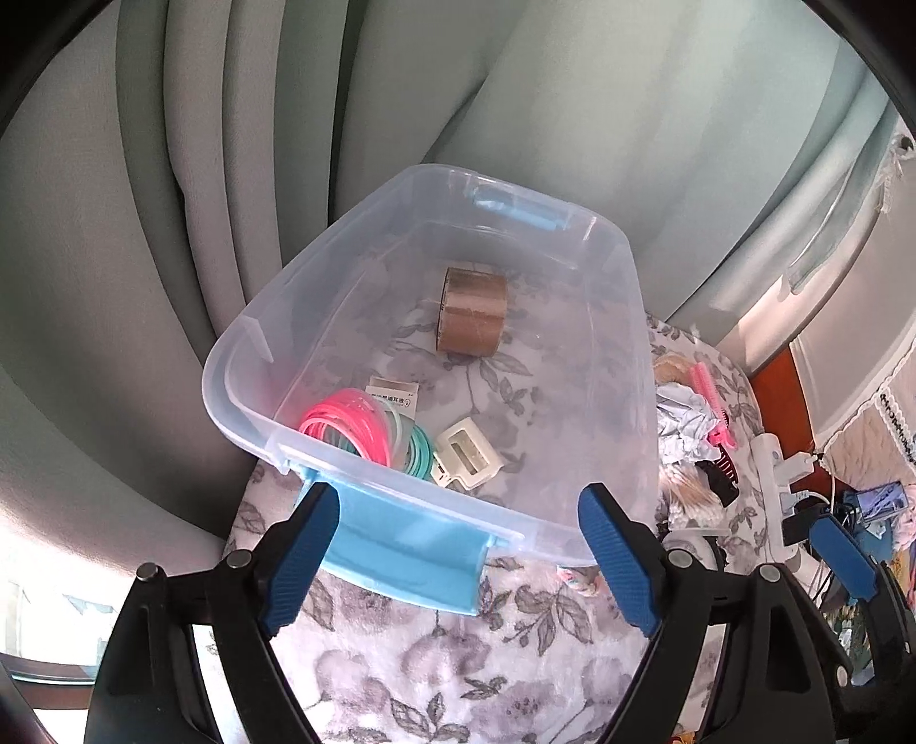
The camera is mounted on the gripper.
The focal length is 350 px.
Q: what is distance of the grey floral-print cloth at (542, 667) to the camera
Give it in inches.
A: The camera is 8.1in from the grey floral-print cloth at (542, 667).
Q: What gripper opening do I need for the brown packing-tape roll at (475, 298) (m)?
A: That'd be about 0.058m.
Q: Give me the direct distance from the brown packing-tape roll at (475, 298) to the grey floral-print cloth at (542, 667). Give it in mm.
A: Best guess: 318mm.
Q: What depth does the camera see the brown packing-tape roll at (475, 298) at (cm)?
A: Looks like 30.5cm.
